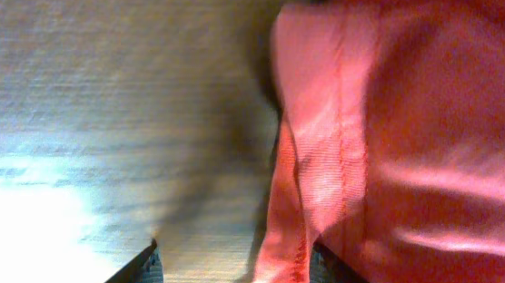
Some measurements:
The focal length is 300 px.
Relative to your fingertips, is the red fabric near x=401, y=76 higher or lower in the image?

higher

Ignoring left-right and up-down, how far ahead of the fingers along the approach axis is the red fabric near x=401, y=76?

6 mm

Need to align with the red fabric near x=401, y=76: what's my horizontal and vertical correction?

43 mm right; 57 mm up

